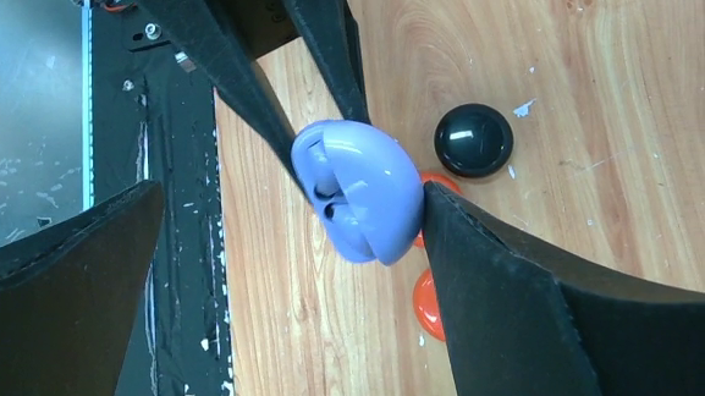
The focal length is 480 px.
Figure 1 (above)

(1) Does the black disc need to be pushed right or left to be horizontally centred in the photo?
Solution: left
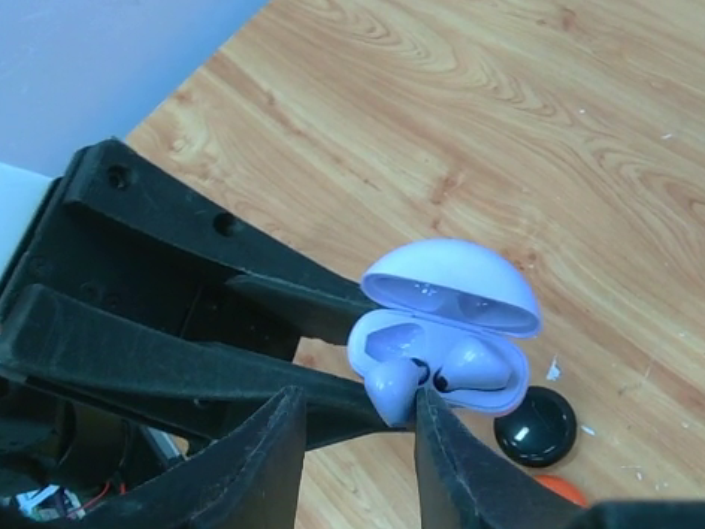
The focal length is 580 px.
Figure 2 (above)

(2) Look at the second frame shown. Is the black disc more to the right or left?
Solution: right
